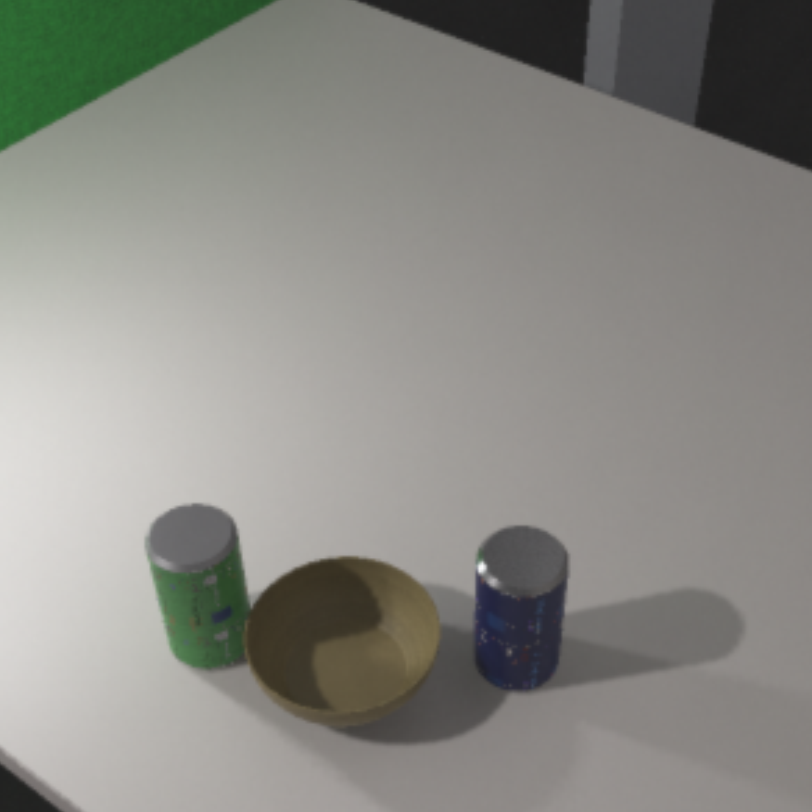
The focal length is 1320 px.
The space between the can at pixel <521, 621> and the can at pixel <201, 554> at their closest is 6.8 in.
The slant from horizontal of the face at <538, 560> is 0°.
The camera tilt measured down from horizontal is 43°.
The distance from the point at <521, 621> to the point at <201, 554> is 9.1 in.
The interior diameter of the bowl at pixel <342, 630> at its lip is 5.5 in.
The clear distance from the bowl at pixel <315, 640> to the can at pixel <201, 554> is 0.3 in.
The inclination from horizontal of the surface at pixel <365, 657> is 0°.
